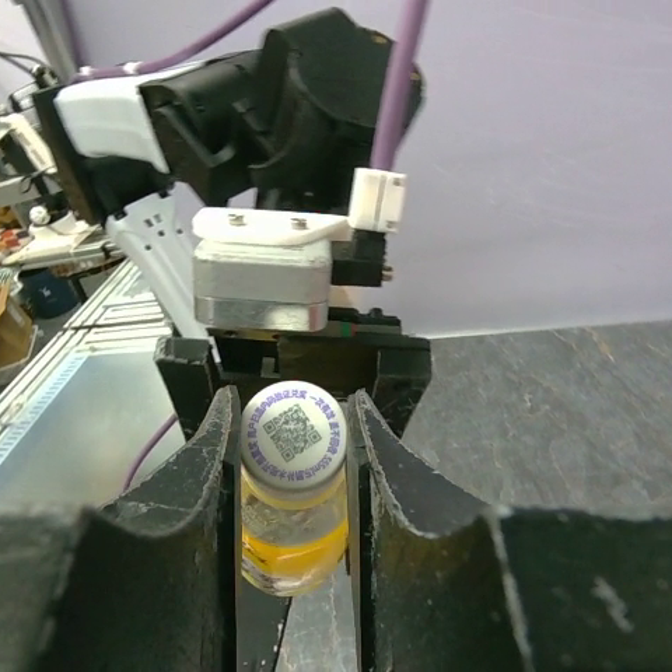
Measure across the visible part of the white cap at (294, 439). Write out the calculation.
Physical size ~ 2.9 cm
Edge pixels: (294, 381), (294, 493)
Apparent size = 493 - 381 = 112 px
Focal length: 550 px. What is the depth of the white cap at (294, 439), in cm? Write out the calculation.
Distance = focal length * physical size / apparent size = 550 * 2.9 / 112 = 14.2 cm
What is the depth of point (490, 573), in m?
0.041
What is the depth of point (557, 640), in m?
0.031
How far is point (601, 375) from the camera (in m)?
0.624
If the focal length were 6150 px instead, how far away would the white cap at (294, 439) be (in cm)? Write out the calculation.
Distance = focal length * physical size / apparent size = 6150 * 2.9 / 112 = 159.2 cm
